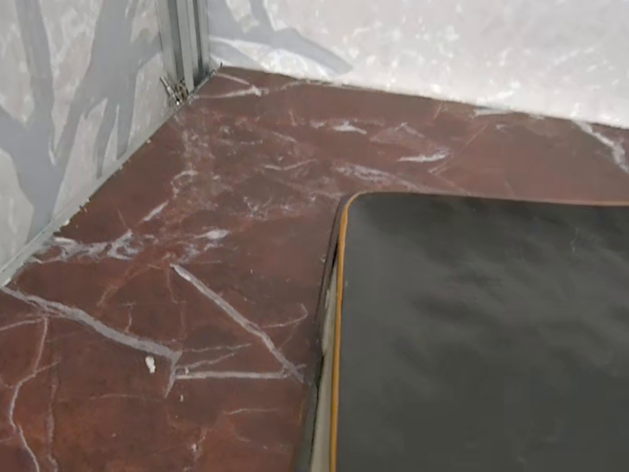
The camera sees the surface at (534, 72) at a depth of 17.6 in.
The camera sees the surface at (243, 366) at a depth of 9.1 in.
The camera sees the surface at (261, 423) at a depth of 8.3 in.
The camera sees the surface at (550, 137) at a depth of 15.5 in.
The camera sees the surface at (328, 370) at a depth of 7.4 in.
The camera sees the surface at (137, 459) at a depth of 7.7 in.
